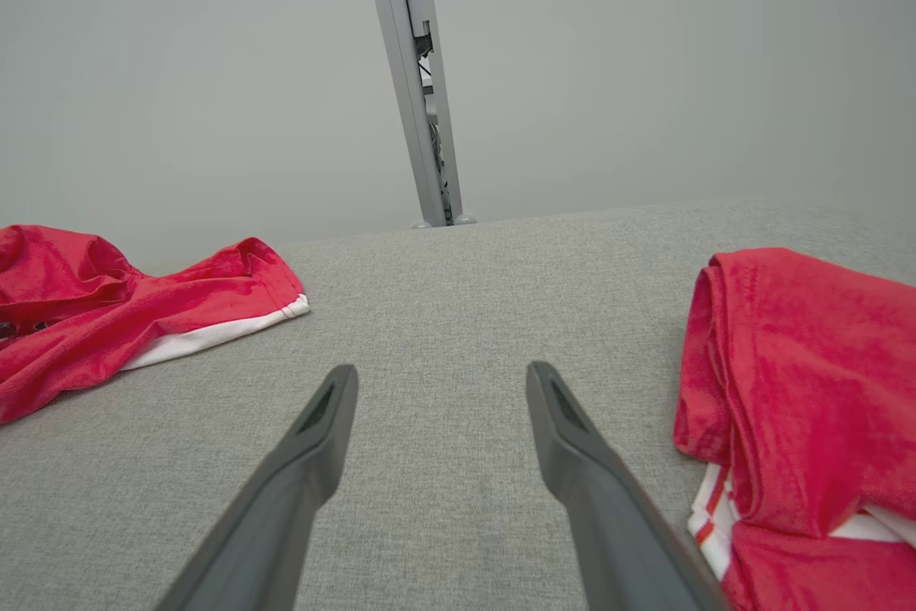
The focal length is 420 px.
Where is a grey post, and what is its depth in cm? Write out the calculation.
Location: (423, 109)
Edges: (401, 116), (448, 107)
Size in the image = √((448 − 401)² + (116 − 107)²) = 48 px
Physical size ≈ 6.7 cm
Depth = focal length × physical size ÷ size in the image = 420 × 6.7 ÷ 48 = 58.6 cm
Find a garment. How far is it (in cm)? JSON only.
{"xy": [80, 297], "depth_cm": 29.9}
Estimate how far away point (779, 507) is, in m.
0.127
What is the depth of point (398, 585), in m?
0.152
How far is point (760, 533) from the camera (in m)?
0.133
